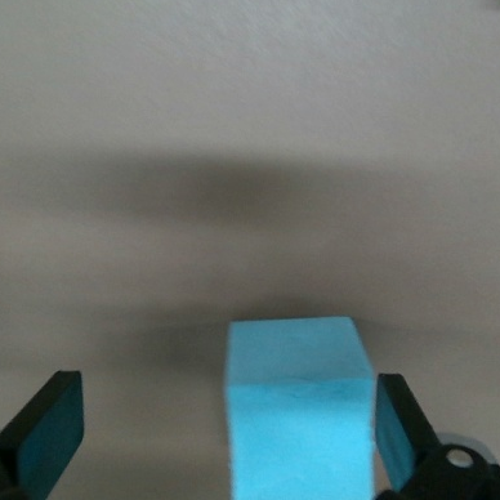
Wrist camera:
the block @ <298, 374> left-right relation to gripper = right
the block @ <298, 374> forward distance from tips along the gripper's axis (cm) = 4
